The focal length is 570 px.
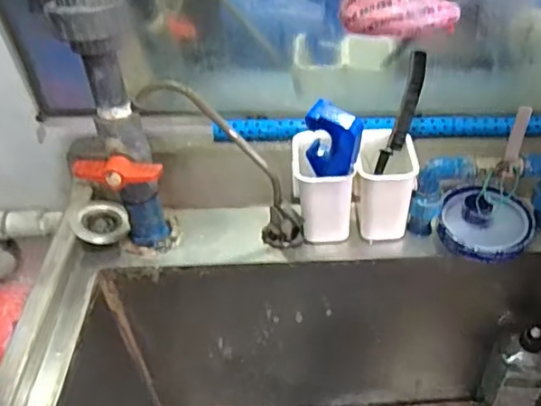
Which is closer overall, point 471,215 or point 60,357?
point 60,357

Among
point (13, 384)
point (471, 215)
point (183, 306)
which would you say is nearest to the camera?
point (13, 384)

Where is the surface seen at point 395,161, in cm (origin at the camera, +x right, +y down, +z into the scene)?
(15.5, -5.2, 69.4)

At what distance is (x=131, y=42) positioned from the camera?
2.507ft

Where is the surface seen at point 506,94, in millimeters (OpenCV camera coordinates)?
(317, -147, 731)

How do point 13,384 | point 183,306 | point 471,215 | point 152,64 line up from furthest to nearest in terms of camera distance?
point 183,306 > point 152,64 > point 471,215 > point 13,384

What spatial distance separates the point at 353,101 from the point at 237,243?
240 mm

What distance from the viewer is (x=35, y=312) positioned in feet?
2.083

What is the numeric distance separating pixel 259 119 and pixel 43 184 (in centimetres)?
33.2

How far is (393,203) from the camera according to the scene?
66.0 centimetres

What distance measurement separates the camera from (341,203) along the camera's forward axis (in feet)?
2.184

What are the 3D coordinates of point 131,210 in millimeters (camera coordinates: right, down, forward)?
(-157, 9, 713)

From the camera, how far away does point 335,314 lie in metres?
0.973

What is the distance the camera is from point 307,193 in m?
0.664

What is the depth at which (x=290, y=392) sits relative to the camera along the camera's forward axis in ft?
3.129

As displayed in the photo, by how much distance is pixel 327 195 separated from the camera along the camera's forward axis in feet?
2.174

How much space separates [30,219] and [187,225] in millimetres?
265

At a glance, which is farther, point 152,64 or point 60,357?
point 152,64

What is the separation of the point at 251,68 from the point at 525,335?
0.520 metres

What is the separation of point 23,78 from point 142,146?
188mm

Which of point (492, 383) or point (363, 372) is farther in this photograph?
point (363, 372)

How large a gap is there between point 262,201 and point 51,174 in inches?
11.61

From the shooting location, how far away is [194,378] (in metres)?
0.957
